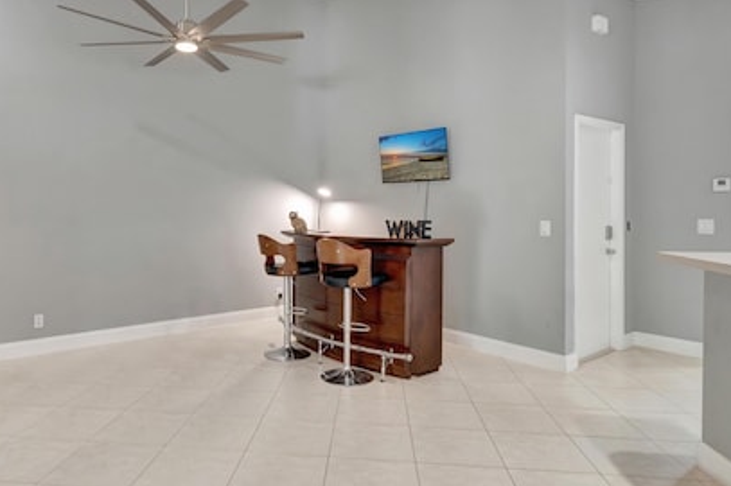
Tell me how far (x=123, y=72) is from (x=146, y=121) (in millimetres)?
526

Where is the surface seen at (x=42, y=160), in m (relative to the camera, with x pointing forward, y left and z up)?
(4.62, 2.99, 0.76)

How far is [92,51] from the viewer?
15.9 feet

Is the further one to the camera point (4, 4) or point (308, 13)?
point (308, 13)

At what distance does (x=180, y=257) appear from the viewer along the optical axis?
561 centimetres

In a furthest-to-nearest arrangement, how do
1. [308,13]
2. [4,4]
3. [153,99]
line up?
1. [308,13]
2. [153,99]
3. [4,4]

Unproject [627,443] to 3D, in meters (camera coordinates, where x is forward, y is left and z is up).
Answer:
(3.48, -1.55, -1.19)

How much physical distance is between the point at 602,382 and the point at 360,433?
2.33 m

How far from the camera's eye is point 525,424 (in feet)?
12.1

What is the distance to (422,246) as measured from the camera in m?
4.49

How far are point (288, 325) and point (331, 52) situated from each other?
11.3 feet

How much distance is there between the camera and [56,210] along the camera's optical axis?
4730mm

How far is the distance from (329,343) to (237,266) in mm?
1793

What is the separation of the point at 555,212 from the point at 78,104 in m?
4.56

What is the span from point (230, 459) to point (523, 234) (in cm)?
335

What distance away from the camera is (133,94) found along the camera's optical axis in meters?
5.17

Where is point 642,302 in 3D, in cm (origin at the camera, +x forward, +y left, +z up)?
(585, -279, -59)

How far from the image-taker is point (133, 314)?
529 centimetres

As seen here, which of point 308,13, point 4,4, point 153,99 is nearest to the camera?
point 4,4

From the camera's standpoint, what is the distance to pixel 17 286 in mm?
4539

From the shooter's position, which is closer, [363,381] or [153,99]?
[363,381]

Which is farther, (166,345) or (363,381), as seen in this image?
(166,345)

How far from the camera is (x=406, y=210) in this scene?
19.4ft
